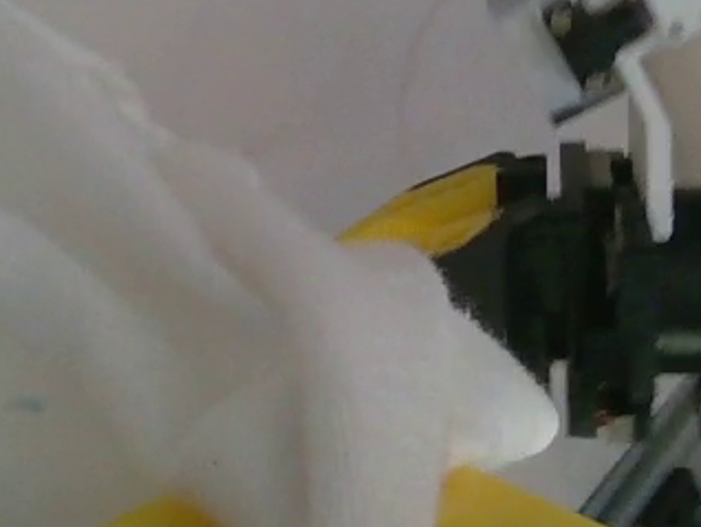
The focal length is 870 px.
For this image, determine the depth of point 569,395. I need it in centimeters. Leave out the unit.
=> 24.6
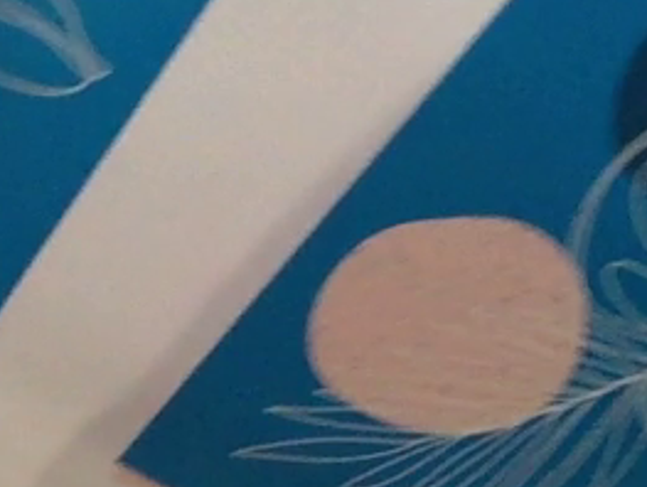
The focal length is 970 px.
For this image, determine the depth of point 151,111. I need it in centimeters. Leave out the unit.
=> 54.2
